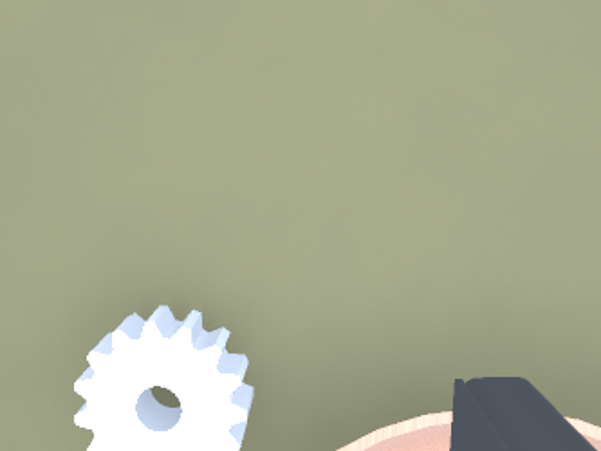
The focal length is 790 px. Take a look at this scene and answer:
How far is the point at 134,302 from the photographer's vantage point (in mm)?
234

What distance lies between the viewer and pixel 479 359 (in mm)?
232

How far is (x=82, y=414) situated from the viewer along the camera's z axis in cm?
22.1

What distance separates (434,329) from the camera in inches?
9.12

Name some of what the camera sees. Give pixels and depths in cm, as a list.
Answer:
- gear (154, 424): 22.5 cm

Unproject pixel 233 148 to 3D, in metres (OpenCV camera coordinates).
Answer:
(-0.019, -0.022, 0.226)

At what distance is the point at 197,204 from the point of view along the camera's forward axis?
0.751 ft

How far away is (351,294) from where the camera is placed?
0.758 feet

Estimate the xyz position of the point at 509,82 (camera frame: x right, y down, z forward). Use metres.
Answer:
(0.056, -0.039, 0.220)

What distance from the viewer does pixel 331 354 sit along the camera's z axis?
0.23 m

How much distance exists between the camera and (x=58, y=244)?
9.15 inches
